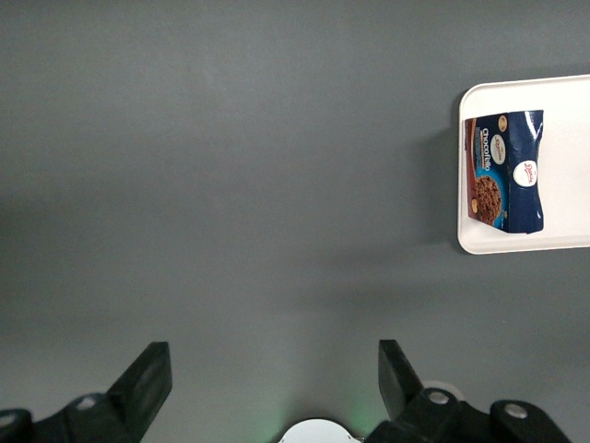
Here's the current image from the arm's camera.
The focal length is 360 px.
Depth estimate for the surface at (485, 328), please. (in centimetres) It's about 57.2 cm away.
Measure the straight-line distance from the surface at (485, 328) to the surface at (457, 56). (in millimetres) Around 409 mm.
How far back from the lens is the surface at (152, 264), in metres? Roughly 0.554 m.
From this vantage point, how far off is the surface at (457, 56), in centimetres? Its depth is about 44.1 cm.
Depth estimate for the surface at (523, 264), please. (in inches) Close to 21.1 in.
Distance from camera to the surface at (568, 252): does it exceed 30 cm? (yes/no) Yes.
